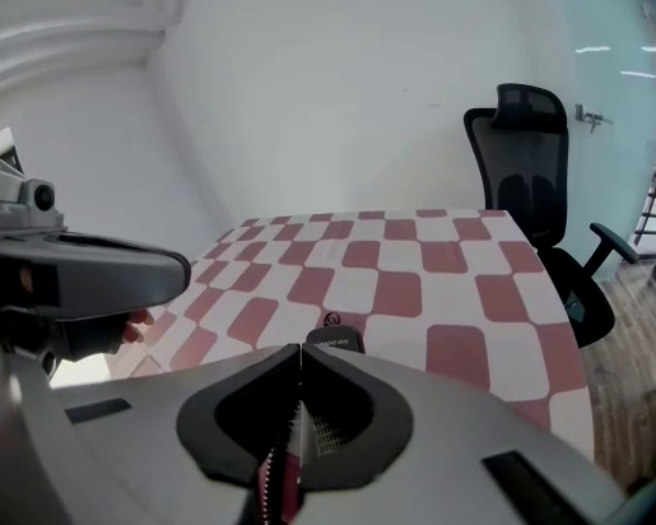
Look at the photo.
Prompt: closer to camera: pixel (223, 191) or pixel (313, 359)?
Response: pixel (313, 359)

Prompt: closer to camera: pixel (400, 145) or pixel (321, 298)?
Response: pixel (321, 298)

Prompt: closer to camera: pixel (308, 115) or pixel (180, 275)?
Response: pixel (180, 275)

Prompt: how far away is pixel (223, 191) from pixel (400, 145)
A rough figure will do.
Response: 1.19m

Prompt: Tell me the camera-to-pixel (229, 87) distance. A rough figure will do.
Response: 0.72m

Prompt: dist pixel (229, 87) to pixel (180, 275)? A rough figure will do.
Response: 1.24m

